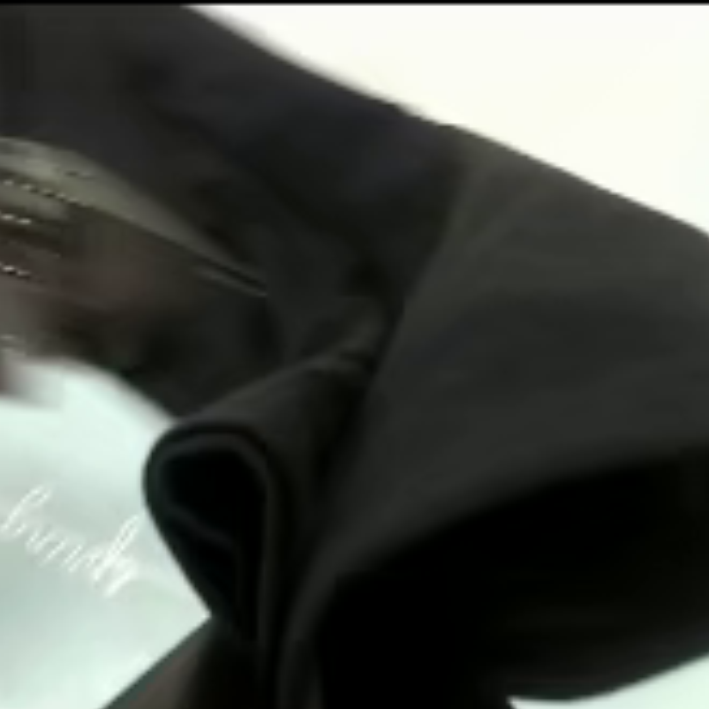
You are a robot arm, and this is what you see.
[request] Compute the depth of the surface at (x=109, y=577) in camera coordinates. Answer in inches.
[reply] Roughly 20.4 inches
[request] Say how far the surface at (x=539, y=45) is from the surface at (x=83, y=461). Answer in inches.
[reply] Roughly 12.2 inches
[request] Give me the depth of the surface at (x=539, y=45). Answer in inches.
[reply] Roughly 16.9 inches
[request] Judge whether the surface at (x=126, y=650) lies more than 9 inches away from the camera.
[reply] Yes
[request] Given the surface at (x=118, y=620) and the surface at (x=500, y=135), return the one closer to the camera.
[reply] The surface at (x=500, y=135)
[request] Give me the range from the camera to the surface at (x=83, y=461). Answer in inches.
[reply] Roughly 20.9 inches
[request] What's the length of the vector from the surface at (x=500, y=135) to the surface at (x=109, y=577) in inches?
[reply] Roughly 11.8 inches
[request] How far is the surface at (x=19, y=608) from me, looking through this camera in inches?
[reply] Roughly 21.2 inches
